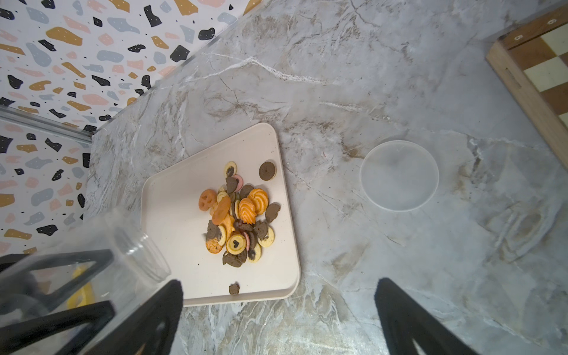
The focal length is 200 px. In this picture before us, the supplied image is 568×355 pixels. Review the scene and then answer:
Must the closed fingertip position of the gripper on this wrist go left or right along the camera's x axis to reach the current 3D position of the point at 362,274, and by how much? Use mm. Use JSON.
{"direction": "right", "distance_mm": 104}

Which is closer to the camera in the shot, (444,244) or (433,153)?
(444,244)

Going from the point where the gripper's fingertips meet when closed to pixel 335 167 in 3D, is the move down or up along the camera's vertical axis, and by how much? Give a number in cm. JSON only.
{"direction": "up", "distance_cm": 6.2}

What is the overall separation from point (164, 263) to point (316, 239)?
0.323m

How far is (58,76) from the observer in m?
0.547

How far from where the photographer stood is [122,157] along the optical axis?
594 millimetres

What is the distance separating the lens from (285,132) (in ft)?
1.133

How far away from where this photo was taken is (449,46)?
25.7 cm

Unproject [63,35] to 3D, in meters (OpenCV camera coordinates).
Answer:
(-0.505, -0.307, 0.463)

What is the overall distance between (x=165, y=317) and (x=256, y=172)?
28.0cm

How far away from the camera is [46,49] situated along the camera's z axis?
48.1 cm

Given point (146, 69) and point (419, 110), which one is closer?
point (419, 110)

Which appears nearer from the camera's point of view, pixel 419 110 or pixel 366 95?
pixel 419 110

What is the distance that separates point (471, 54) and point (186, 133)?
51.6 centimetres

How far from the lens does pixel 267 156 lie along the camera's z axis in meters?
0.350

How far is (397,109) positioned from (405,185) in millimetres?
98

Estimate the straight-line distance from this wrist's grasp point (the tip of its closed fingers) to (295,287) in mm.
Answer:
206

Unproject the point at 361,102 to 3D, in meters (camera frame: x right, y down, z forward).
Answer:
(0.122, -0.101, 0.295)

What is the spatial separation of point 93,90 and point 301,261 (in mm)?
766

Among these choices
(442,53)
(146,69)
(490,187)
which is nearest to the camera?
(490,187)

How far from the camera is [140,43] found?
51.1 cm

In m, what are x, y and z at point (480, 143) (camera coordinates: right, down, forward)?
(0.227, -0.035, 0.224)

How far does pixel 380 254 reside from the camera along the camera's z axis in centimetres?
24.8

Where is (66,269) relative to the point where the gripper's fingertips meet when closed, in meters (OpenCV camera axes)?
(-0.182, 0.024, 0.073)

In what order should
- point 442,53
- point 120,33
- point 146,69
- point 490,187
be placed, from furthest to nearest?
point 146,69 > point 120,33 > point 442,53 > point 490,187

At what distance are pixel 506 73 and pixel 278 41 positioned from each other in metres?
0.339

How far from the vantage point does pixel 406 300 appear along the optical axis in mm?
77
